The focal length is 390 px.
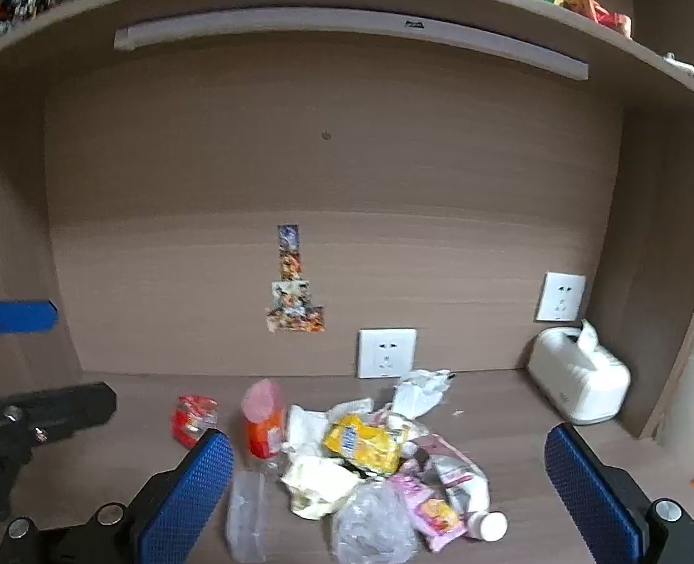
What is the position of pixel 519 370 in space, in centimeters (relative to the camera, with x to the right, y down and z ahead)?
(30.7, 15.4, 62.6)

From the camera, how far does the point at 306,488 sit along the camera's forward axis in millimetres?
354

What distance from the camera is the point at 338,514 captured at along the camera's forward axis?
0.322 metres

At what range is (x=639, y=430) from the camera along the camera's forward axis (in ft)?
1.407

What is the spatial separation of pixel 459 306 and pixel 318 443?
30.2 centimetres

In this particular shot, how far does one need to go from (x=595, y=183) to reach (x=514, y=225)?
0.559 ft

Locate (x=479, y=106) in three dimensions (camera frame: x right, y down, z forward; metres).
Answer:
(0.175, -0.250, 0.474)

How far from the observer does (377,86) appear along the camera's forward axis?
46.2 centimetres

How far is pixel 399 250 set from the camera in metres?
0.543

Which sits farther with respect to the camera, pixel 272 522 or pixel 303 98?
pixel 303 98

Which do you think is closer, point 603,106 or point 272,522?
point 272,522

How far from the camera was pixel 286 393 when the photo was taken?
0.562 m

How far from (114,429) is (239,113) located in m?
0.467

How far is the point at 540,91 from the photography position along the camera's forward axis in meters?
0.465

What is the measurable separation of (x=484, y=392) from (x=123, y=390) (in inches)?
23.28

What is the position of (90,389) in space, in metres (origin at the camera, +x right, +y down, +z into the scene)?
(-0.101, 0.038, 0.121)

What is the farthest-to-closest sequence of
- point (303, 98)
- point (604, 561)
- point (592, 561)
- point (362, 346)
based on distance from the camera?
point (362, 346)
point (303, 98)
point (592, 561)
point (604, 561)

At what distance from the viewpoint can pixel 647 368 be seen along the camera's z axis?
0.433m

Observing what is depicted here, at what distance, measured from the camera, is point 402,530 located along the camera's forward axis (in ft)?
0.997

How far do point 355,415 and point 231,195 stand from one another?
0.328m

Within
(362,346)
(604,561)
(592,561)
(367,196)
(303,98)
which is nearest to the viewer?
(604,561)

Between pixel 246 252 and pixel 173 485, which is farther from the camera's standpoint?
pixel 246 252

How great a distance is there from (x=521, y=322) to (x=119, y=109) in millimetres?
715
